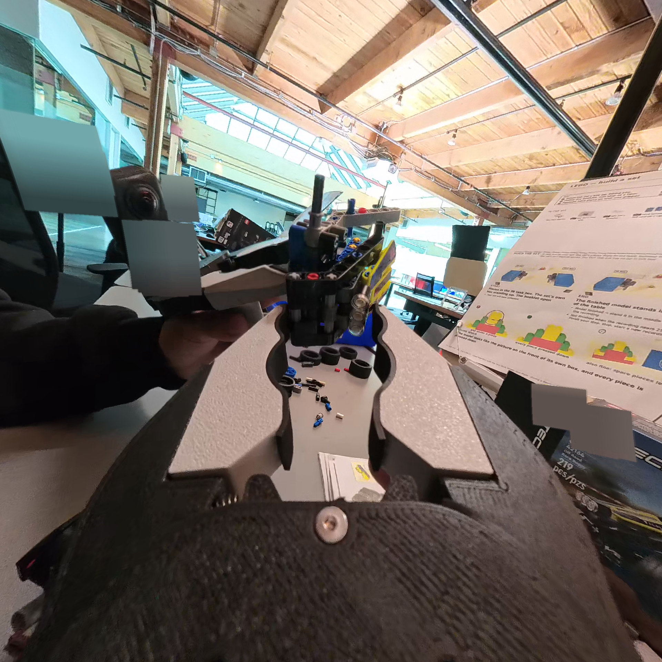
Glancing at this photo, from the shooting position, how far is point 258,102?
14.412ft

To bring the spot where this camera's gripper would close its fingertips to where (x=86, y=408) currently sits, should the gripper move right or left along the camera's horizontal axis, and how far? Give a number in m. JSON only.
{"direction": "left", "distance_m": 0.225}

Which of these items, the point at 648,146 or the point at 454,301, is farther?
the point at 648,146

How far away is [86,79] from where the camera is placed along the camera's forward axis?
166.29 inches

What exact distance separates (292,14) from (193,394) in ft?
15.947

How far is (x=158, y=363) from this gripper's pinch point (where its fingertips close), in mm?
190

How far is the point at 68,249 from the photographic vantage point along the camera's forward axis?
344.0cm

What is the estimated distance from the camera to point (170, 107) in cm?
498.5

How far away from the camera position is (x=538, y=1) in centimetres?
244.6

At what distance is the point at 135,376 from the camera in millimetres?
253

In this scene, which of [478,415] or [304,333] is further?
[304,333]

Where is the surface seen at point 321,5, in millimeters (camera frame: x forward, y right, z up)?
(3025, -103, 3543)

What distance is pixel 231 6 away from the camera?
3327mm

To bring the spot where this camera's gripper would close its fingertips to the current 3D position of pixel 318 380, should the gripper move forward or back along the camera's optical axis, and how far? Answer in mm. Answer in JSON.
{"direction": "forward", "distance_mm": 327}

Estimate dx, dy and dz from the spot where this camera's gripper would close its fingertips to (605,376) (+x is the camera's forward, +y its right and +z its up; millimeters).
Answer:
(178, 327, -69)

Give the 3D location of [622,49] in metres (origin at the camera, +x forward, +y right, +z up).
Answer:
(2.448, 2.569, 2.478)

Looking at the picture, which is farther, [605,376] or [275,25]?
[275,25]

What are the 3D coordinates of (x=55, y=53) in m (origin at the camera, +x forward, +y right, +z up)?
(3.538, -3.507, 3.538)

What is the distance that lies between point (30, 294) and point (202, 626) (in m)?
1.501

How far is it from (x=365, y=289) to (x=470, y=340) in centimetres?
40.9

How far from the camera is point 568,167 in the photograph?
4847 mm

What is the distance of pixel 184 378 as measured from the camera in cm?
26.5

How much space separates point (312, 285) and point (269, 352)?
0.041 metres

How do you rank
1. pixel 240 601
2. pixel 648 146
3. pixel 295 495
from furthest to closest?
pixel 648 146, pixel 295 495, pixel 240 601

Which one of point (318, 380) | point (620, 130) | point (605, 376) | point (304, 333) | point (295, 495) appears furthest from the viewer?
point (620, 130)

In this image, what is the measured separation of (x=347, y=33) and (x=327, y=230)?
4745 mm

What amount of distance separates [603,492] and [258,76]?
19.151 ft
